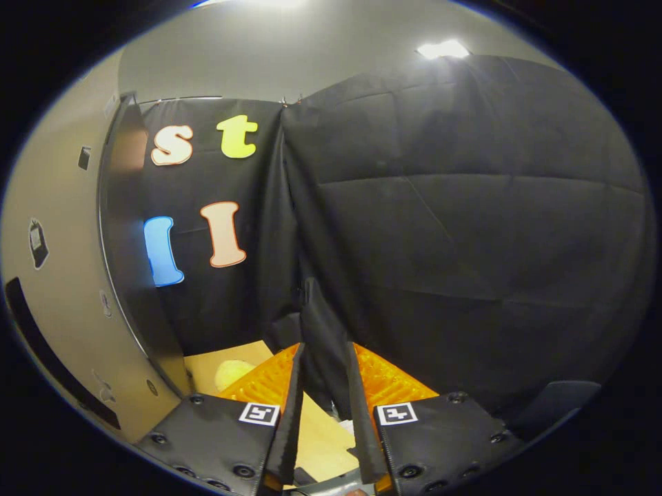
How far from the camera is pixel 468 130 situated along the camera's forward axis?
41.6 cm

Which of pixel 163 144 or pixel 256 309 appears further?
pixel 256 309

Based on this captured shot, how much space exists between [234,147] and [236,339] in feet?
3.389

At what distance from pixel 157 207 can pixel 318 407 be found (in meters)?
0.992

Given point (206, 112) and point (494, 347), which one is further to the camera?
point (206, 112)

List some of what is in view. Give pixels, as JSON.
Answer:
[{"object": "dark vertical handle", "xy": [46, 358]}]

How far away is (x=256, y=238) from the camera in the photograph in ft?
3.154

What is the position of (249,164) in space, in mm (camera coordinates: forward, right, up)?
(895, -371, 441)

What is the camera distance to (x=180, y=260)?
2.382 ft

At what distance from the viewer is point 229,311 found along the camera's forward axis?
885 mm

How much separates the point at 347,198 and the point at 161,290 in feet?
2.687

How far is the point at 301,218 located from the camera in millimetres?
914

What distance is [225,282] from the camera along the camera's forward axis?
871mm

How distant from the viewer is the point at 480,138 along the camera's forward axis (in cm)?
39.9

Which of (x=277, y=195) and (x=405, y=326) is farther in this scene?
(x=277, y=195)

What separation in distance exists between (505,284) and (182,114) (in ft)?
4.524

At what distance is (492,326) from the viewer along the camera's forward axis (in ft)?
1.409

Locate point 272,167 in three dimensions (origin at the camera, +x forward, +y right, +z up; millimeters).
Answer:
(953, -278, 435)
